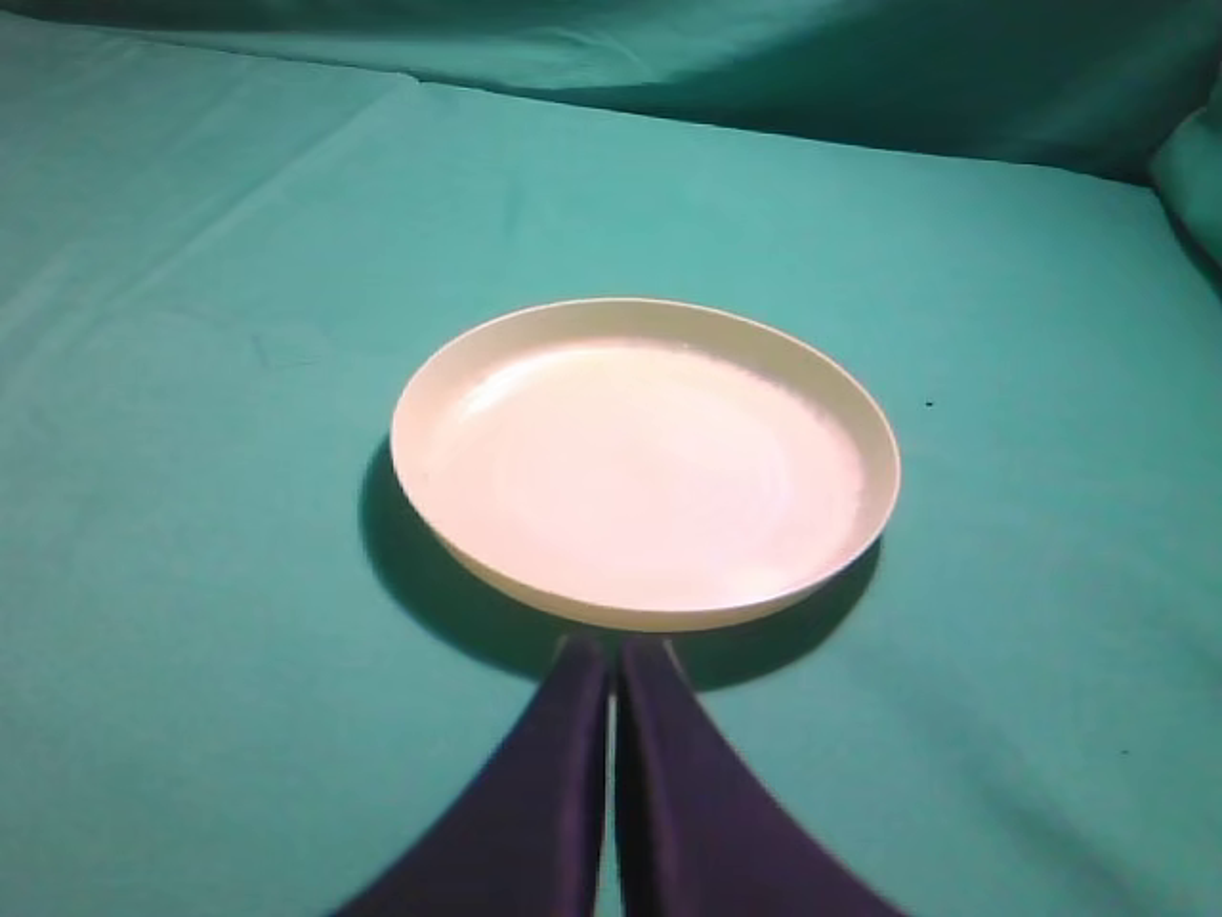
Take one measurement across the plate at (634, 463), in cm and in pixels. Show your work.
True size ≈ 17.8 cm
Edges: (392, 422), (893, 506)
Size in pixels = √((893 - 392)² + (506 - 422)²) = 508 px
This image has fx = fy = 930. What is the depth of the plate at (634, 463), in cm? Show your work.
Distance from the camera = focal length · true size / size in pixels = 930 · 17.8 / 508 = 32.6 cm
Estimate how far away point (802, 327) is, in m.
0.46
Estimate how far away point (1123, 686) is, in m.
0.29
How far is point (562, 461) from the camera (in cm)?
35.7
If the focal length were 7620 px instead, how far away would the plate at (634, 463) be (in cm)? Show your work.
Distance from the camera = focal length · true size / size in pixels = 7620 · 17.8 / 508 = 267.0 cm
